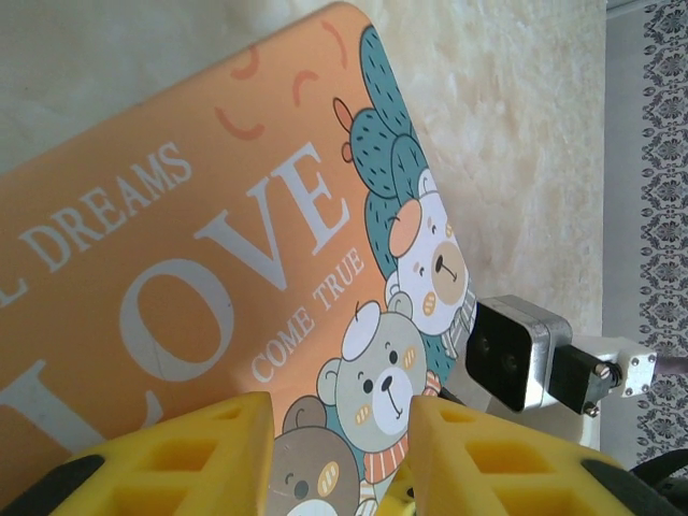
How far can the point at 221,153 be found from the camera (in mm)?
91

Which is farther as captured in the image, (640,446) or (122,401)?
(640,446)

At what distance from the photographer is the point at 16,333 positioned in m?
0.066

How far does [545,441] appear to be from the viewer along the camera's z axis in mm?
70

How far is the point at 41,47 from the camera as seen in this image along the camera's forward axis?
0.419 ft

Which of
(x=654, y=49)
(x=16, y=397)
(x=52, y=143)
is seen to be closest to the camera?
(x=16, y=397)

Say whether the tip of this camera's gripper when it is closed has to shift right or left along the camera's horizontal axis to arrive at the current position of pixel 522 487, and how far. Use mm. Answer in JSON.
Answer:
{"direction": "right", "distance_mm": 25}

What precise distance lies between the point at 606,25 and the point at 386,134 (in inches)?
29.33

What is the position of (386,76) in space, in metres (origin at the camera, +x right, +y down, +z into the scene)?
(0.015, -0.057, 0.130)

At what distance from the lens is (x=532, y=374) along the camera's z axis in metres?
0.170

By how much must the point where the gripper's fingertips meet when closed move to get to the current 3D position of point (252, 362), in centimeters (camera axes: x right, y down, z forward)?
(-2.1, -1.1, 0.5)

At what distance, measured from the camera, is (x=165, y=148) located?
0.082 meters

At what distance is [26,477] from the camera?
0.220 ft

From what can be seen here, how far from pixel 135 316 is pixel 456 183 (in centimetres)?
26.9

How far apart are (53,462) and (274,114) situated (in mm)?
82

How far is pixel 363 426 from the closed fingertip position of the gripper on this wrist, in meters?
0.037

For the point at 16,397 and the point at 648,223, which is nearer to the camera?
the point at 16,397

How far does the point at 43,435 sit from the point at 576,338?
0.185 m

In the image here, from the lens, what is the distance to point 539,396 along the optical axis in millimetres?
174

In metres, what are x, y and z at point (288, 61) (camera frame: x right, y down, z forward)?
(-0.012, -0.049, 0.103)

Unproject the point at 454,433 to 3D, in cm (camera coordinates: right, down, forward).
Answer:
(2.0, 2.9, 7.2)

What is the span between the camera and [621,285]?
0.659 metres

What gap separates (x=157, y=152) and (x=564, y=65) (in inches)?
20.98

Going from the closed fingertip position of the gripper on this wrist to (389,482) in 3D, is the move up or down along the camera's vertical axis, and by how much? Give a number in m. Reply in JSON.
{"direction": "down", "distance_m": 0.036}

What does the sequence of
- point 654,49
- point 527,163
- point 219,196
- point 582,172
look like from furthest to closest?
point 654,49
point 582,172
point 527,163
point 219,196

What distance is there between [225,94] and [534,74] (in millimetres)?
416
